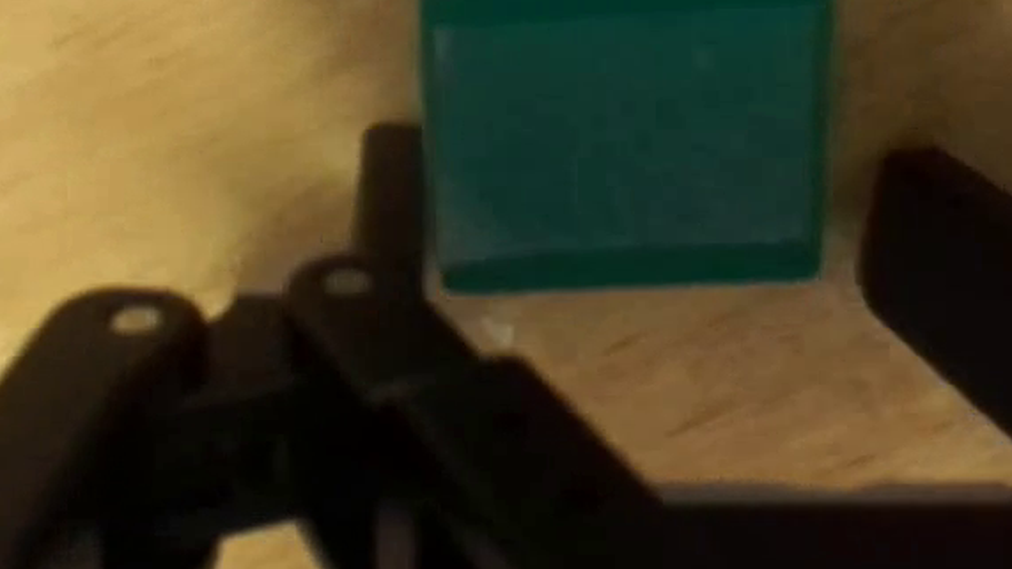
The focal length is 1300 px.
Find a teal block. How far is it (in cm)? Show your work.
Location: (628, 4)
Opposite edges: (424, 93), (831, 76)
Span in pixels = √((831 - 424)² + (93 - 76)²) = 407 px
Real span ≈ 4.0 cm
Depth = focal length · real span / span in pixels = 1300 · 4.0 / 407 = 12.8 cm
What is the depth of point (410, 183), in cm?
14.4
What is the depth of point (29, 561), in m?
0.086
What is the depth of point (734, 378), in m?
0.173
